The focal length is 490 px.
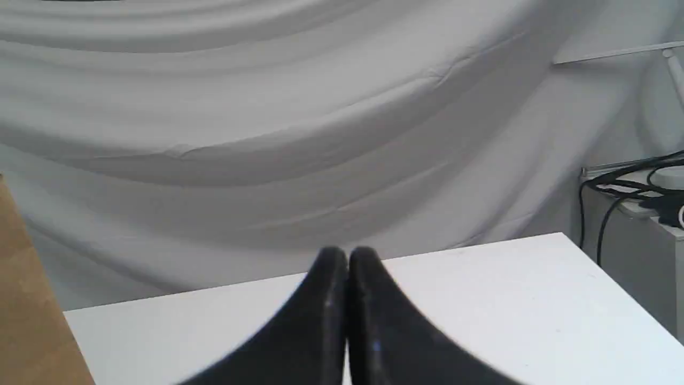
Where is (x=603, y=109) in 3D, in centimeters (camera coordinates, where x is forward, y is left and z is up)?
(112.9, -59.2, 12.9)

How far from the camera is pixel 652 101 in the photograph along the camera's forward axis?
3.744 ft

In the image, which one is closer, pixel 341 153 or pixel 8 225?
pixel 8 225

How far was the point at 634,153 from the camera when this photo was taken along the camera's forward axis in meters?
1.188

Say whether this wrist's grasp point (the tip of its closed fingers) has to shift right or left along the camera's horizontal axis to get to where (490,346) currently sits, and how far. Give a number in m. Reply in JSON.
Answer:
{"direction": "right", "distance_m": 0.139}

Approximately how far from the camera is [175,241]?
119.6 centimetres

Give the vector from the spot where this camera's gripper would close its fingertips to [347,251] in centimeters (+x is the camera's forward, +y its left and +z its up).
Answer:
(107.9, 0.0, -18.3)

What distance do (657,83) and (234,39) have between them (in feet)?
3.166

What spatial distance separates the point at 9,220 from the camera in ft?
1.057

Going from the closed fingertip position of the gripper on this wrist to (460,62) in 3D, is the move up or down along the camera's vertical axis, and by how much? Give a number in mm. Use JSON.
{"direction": "up", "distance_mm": 238}

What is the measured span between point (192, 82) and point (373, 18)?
1.406 ft

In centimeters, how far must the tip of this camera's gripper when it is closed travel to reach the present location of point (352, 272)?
2.2

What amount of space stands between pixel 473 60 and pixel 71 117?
2.948 feet

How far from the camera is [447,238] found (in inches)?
46.76

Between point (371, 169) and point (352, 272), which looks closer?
point (352, 272)

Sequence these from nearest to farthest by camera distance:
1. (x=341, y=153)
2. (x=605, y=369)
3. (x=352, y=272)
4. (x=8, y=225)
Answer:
(x=352, y=272), (x=8, y=225), (x=605, y=369), (x=341, y=153)

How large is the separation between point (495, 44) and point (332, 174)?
444 mm

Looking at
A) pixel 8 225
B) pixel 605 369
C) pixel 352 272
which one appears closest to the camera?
pixel 352 272

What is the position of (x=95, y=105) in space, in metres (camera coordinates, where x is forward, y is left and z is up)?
(1.112, 0.572, 0.135)

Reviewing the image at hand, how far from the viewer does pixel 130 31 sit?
107.9cm

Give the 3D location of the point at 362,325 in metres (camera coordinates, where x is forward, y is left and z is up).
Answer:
(0.082, -0.003, -0.027)

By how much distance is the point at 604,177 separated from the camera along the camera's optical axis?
1.138 meters

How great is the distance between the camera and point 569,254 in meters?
0.606

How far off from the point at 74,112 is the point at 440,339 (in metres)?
1.226

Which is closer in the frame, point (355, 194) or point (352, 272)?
point (352, 272)

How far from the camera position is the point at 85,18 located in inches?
43.00

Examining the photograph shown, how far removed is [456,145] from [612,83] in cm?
38.2
